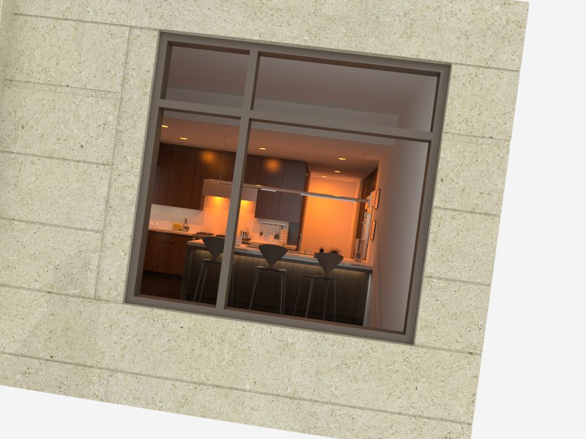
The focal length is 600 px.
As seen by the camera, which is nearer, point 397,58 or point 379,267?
point 397,58

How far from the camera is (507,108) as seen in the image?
4.54 m

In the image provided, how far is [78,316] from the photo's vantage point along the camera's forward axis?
474cm

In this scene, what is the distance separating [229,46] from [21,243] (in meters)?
2.30

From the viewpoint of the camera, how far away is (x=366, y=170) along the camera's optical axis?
38.7ft

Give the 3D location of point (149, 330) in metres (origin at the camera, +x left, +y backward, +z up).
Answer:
(1.13, -4.69, -0.88)

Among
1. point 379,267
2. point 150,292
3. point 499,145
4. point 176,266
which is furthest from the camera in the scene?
point 176,266

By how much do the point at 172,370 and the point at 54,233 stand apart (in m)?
1.44

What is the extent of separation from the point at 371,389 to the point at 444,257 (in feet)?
3.81

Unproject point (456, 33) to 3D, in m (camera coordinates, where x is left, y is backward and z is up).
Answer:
(-1.25, -4.56, 1.42)

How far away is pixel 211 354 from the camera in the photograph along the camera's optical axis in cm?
465

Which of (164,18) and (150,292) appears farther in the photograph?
(150,292)

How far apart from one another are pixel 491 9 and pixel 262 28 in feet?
5.78

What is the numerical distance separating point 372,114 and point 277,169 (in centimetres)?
386

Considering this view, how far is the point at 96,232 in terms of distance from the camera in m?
4.75

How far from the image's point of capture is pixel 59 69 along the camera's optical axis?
478 centimetres

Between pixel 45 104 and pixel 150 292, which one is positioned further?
pixel 150 292

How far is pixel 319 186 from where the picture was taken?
1540 cm

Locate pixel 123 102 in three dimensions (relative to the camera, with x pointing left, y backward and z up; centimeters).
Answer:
(135, -476, 94)

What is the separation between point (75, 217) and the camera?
4753 millimetres

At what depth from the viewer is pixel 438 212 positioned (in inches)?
180

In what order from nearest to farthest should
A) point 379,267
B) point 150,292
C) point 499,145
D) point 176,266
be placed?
point 499,145 → point 379,267 → point 150,292 → point 176,266

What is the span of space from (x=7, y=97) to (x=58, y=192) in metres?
0.88
